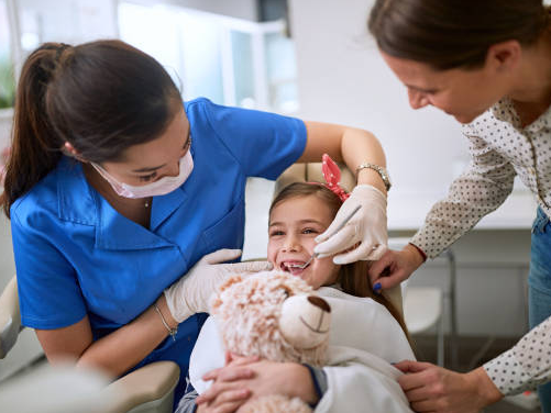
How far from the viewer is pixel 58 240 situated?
117 centimetres

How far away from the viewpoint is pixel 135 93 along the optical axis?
100 centimetres

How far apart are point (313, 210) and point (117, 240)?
468 millimetres

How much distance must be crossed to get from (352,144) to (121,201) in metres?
0.60

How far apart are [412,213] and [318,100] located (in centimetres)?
79

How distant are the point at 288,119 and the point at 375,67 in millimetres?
1397

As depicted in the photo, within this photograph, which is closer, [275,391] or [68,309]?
[275,391]

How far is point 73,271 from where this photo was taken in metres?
1.21

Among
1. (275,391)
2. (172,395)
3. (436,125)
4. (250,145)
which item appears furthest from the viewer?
(436,125)

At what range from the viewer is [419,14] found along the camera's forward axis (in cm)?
80

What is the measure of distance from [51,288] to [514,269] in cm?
227

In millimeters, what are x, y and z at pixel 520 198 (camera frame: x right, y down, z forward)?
(1123, -38, 2533)

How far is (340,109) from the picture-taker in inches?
110

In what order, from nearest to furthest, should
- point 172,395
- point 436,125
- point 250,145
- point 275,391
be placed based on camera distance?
point 275,391
point 172,395
point 250,145
point 436,125

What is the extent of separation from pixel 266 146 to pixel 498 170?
55 cm

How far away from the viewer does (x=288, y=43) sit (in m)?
7.33

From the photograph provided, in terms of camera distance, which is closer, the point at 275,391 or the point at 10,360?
the point at 275,391

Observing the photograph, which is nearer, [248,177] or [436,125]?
[248,177]

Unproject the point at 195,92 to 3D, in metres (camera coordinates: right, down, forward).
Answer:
(-0.83, -1.17, 5.71)

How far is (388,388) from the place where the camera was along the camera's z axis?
39.4 inches

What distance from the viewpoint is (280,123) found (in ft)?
4.67

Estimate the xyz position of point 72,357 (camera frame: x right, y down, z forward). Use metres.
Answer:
(-0.45, 0.33, 1.22)

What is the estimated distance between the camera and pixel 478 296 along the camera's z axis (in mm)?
2825
